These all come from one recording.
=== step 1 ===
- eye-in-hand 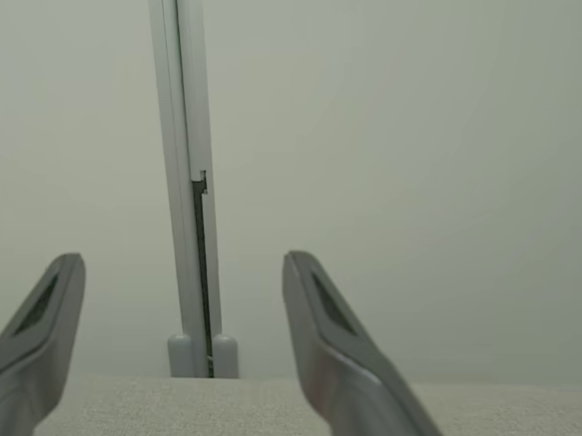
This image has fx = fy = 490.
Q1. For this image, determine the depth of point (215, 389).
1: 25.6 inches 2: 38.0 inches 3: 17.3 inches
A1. 3: 17.3 inches

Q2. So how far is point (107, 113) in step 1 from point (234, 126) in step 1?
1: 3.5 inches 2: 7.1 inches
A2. 2: 7.1 inches

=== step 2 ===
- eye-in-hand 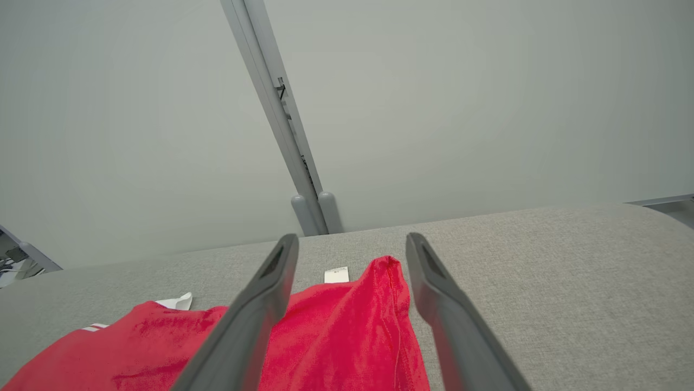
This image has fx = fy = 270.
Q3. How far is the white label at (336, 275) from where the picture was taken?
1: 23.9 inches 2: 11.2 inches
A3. 2: 11.2 inches

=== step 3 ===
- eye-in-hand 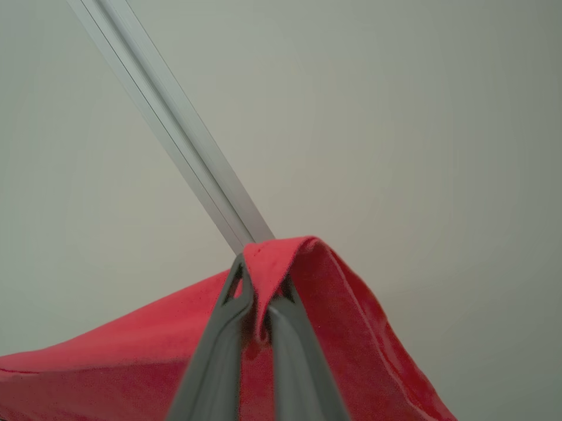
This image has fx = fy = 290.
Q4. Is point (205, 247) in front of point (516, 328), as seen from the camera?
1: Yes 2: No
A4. 2: No

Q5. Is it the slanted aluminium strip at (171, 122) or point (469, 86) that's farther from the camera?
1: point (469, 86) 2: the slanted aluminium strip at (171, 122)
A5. 2: the slanted aluminium strip at (171, 122)

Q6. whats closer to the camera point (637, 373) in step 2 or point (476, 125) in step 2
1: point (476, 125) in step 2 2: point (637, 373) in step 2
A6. 2: point (637, 373) in step 2

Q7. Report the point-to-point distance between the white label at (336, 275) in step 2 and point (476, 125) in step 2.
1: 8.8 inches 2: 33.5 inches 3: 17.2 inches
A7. 3: 17.2 inches

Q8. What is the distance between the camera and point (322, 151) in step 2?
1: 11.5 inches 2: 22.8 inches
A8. 2: 22.8 inches

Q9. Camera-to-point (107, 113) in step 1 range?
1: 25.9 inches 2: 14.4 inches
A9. 1: 25.9 inches

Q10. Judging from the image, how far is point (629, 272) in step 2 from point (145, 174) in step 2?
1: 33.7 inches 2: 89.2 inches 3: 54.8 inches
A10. 1: 33.7 inches

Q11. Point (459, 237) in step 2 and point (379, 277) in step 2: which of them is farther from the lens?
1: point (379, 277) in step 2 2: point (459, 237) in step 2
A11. 2: point (459, 237) in step 2

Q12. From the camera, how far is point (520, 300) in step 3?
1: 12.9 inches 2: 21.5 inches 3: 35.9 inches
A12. 1: 12.9 inches

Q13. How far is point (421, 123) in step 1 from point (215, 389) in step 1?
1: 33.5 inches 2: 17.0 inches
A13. 2: 17.0 inches

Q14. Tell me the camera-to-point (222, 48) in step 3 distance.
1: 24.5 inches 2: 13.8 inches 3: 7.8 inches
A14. 2: 13.8 inches

